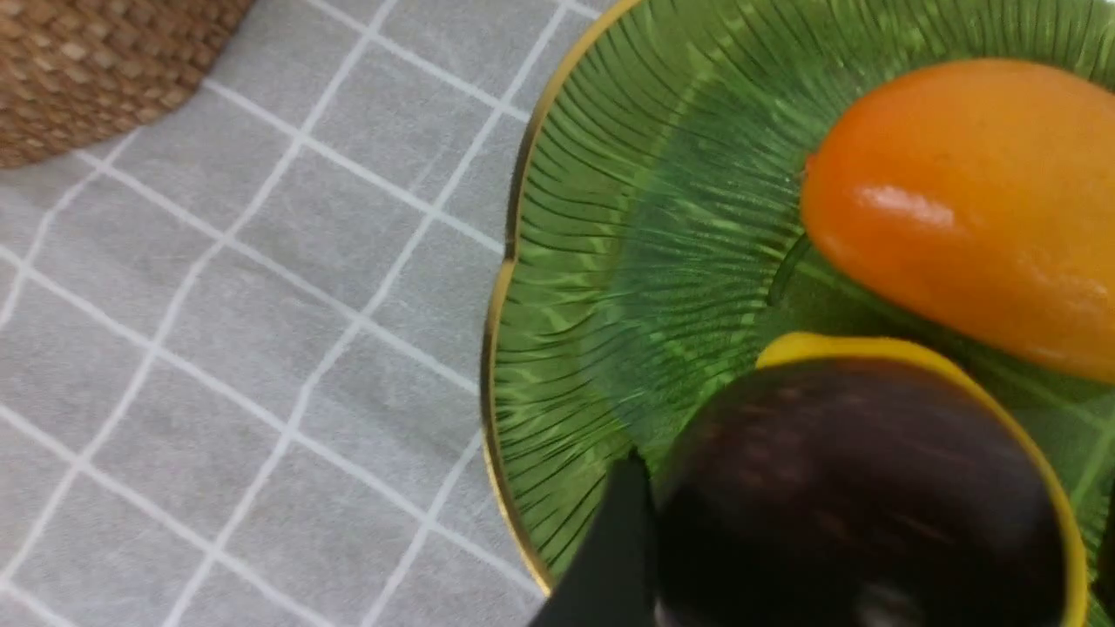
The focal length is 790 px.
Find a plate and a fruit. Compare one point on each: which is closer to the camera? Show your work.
Plate: pixel (664, 271), depth ≈ 23.3 cm
Fruit: pixel (958, 190), depth ≈ 17.3 cm
Depths: 17.3 < 23.3
Closer: fruit
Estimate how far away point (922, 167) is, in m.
0.175
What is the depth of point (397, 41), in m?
0.260
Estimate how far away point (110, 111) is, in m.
0.242
